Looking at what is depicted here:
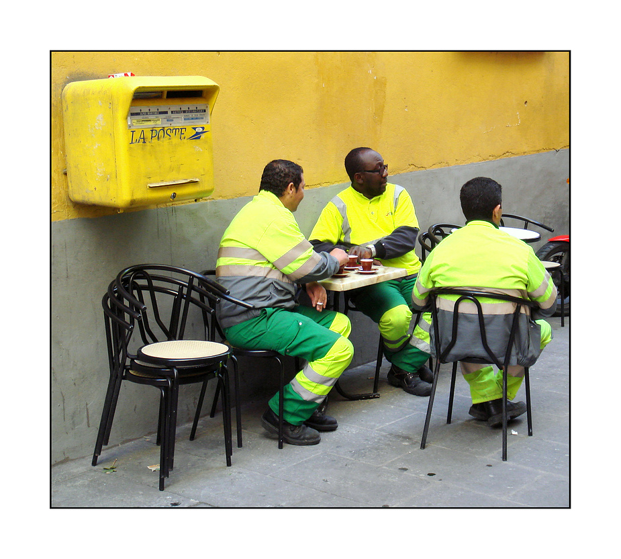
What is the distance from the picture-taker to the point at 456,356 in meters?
4.16

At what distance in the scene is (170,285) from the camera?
15.1ft

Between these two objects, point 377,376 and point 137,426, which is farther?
point 377,376

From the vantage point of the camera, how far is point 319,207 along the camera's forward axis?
18.3 feet

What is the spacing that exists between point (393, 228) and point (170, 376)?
2301mm

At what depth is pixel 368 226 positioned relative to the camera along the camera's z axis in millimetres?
5402

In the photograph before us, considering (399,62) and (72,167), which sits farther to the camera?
(399,62)

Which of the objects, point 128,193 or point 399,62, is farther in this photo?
point 399,62

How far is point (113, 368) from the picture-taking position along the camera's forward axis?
4035mm

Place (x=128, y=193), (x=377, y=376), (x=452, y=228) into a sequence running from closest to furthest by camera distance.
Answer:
(x=128, y=193) → (x=377, y=376) → (x=452, y=228)

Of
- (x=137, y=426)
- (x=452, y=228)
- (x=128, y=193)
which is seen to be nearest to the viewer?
(x=128, y=193)

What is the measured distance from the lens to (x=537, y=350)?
167 inches

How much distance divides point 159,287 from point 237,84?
146 centimetres

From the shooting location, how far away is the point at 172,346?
4.02 m

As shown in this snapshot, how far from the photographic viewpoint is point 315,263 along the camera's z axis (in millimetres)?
4277

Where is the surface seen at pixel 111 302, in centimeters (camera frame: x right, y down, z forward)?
(-105, 12, 394)

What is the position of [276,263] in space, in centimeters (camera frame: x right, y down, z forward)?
(-19, -9, 426)

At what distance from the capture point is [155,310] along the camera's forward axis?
4.31m

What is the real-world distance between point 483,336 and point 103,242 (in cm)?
216

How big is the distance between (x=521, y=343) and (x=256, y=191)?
6.63 ft

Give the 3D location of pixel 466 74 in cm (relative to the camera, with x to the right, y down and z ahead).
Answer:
(143, -188, 686)

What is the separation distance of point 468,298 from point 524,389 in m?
1.65

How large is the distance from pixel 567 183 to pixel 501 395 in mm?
4705
